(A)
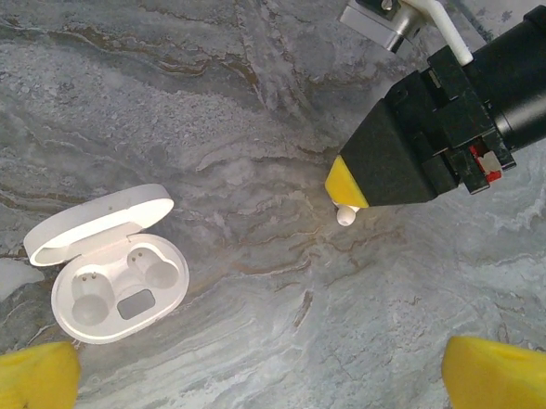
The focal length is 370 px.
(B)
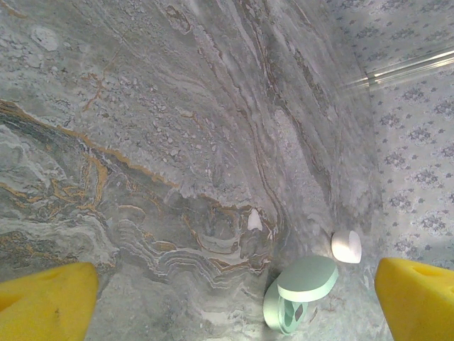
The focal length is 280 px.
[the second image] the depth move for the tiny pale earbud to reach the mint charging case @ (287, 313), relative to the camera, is closer
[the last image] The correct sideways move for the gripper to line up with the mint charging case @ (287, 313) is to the right.
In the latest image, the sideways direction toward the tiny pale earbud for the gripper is right.
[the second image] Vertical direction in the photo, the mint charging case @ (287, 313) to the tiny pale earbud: up.
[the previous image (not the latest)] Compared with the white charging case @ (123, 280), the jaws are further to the right in the image.
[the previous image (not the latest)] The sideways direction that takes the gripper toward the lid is left.
